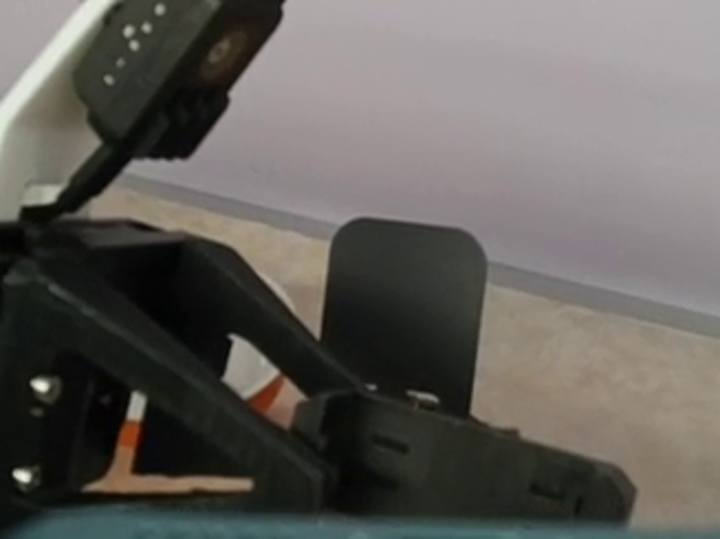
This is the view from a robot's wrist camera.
**Question:** From the camera, how far is the spot at (172, 58)?
A) 25.2 centimeters
B) 51.7 centimeters
**Answer:** A)

**Question:** is the spot at (555, 236) behind the spot at (243, 7) depth-wise
A) No
B) Yes
**Answer:** B)

**Question:** How far is the spot at (307, 480) from me, looking through this camera?
A) 10.4 centimeters
B) 22.8 centimeters
**Answer:** B)

**Question:** Which of the spot at (690, 500) and the spot at (49, 423) is at the greater distance from the camera?
A) the spot at (49, 423)
B) the spot at (690, 500)
**Answer:** B)

**Question:** How far does the spot at (20, 218) lie from the point of view of this shot?
A) 12.7 centimeters
B) 8.8 centimeters
C) 18.5 centimeters
D) 26.9 centimeters
**Answer:** D)

**Question:** In the actual world, the spot at (49, 423) is how far from the spot at (243, 7)?
A) 6.0 centimeters
B) 10.4 centimeters
**Answer:** B)

